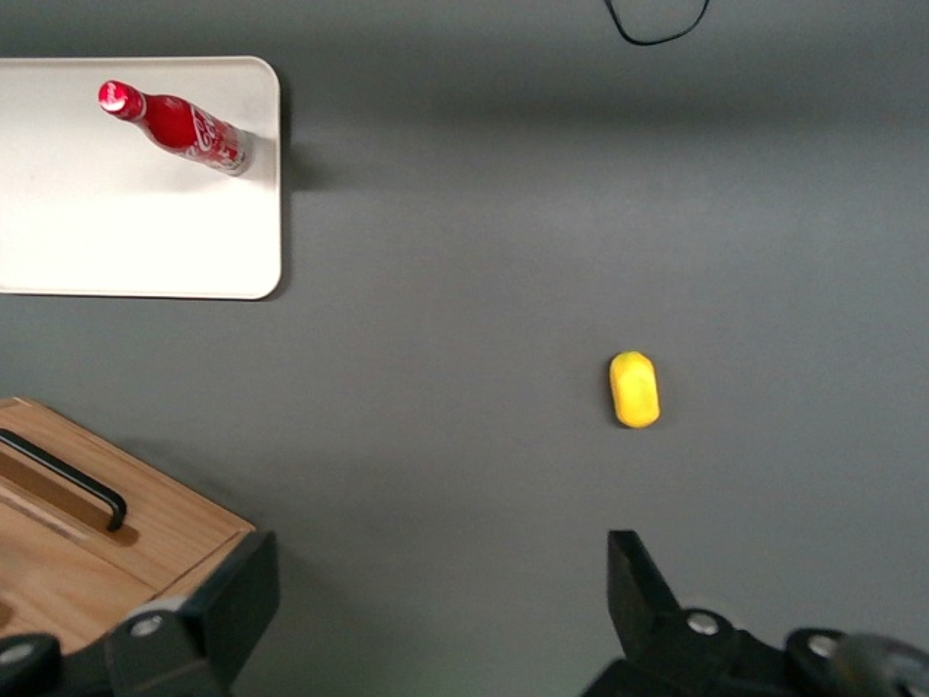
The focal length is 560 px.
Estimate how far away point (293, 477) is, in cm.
66.4
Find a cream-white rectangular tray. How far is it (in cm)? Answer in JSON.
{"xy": [105, 214], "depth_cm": 65.1}
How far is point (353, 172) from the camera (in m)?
0.62
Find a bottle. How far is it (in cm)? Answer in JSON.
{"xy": [179, 127], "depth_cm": 50.3}
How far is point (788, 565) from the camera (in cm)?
62.9
